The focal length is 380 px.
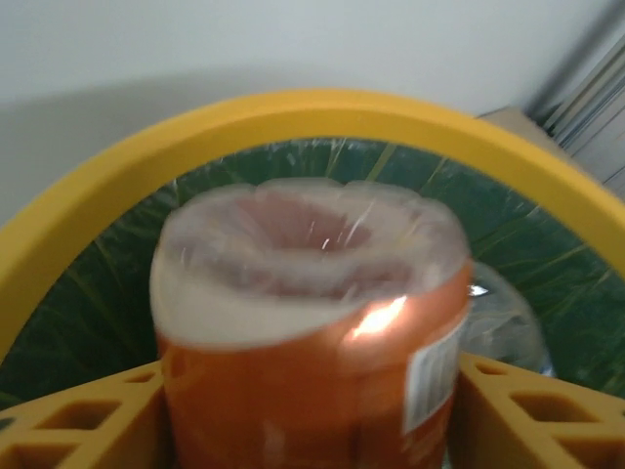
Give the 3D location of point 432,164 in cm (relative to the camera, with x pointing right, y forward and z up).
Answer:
(6.2, 19.2, 3.4)

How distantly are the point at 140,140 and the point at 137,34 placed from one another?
0.216 m

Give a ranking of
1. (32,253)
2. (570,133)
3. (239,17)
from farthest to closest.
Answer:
(570,133)
(239,17)
(32,253)

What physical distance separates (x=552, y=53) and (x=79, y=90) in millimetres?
708

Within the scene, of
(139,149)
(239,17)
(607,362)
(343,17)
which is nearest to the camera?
(139,149)

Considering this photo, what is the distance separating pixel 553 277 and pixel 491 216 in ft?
0.137

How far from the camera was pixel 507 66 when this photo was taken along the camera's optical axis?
605mm

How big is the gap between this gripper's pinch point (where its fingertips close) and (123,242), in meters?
0.091

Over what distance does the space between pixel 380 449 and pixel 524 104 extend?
2.785 feet

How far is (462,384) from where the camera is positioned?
3.05 inches

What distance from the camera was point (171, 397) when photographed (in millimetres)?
70

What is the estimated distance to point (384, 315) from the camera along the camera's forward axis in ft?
0.202

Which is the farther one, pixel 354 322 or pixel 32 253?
pixel 32 253

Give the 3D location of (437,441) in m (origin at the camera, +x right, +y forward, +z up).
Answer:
(0.026, 0.075, -0.042)

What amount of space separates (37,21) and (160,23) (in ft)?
0.272

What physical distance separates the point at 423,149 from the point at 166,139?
119 millimetres

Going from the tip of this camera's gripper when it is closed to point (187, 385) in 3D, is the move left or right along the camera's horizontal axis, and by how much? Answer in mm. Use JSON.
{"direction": "left", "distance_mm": 22}

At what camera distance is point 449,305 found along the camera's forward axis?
0.068 m

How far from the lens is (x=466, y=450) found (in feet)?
0.252

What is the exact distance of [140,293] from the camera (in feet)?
0.529

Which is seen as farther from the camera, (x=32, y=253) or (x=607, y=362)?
(x=607, y=362)

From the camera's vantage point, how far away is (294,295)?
0.210ft

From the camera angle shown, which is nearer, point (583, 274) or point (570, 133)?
point (583, 274)

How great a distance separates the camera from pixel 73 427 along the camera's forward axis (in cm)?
7.2

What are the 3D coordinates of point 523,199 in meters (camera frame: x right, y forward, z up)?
(0.105, 0.184, 0.016)

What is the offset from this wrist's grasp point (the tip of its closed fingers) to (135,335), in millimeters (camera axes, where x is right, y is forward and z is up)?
(-78, 74, -12)

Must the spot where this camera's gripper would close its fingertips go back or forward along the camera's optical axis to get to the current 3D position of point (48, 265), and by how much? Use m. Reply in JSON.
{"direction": "forward", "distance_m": 0.024}
